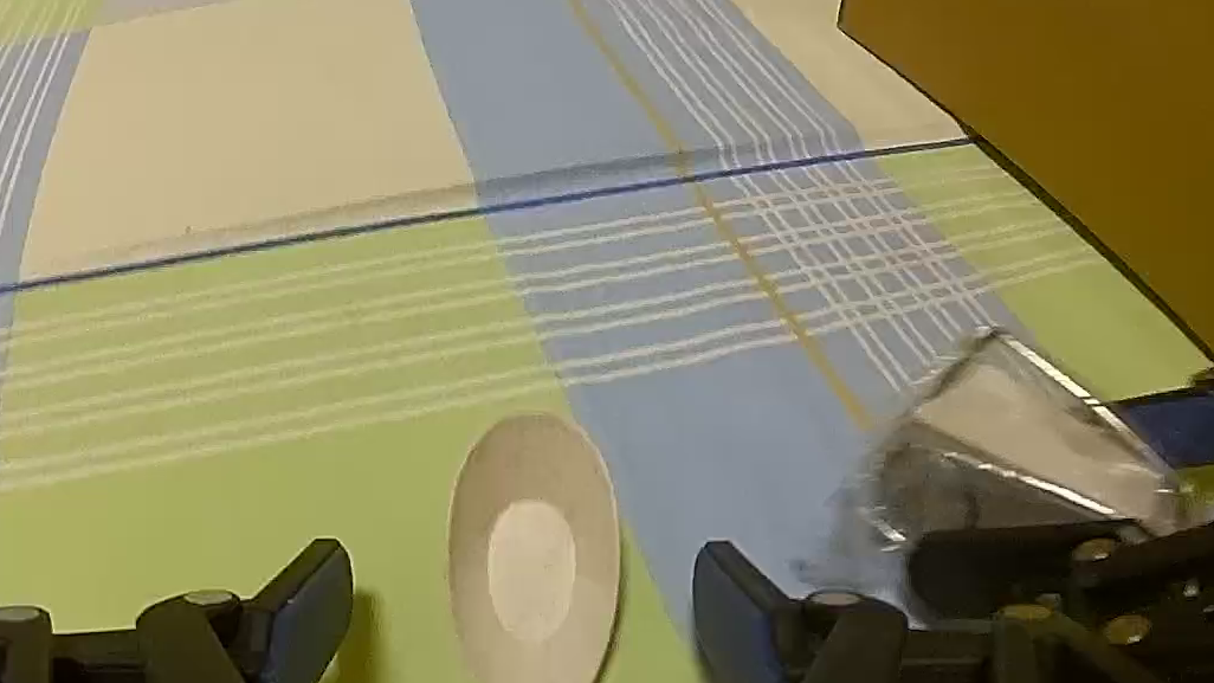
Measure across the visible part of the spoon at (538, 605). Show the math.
Real span ~ 3.2 cm
Opposite edges: (452, 605), (617, 605)
Span in the image = 617 - 452 = 165 px
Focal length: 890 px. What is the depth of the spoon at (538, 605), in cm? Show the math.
Distance from the camera = focal length * real span / span in the image = 890 * 3.2 / 165 = 17.3 cm
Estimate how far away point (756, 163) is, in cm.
28.8
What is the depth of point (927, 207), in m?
0.279
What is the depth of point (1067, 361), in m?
0.230
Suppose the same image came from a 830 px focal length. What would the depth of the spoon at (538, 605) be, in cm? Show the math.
Distance from the camera = focal length * real span / span in the image = 830 * 3.2 / 165 = 16.1 cm
